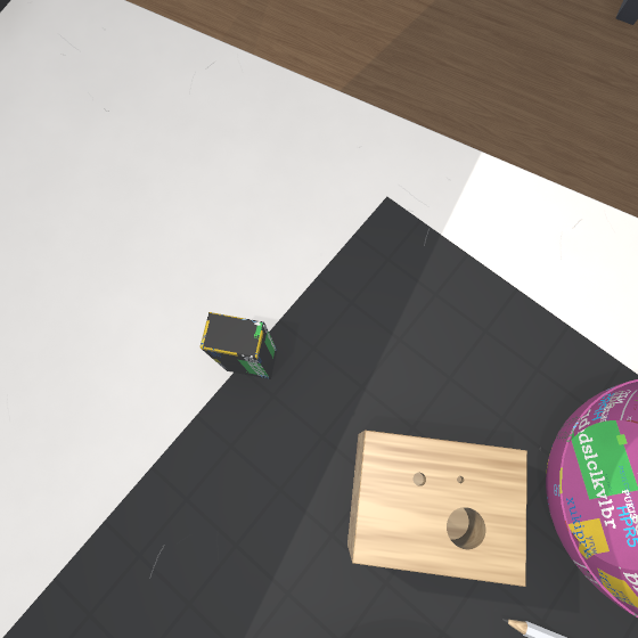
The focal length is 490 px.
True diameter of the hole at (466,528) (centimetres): 2.2 centimeters
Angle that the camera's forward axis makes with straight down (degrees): 15 deg
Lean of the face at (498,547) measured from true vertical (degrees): 90 deg
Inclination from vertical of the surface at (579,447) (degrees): 90 deg
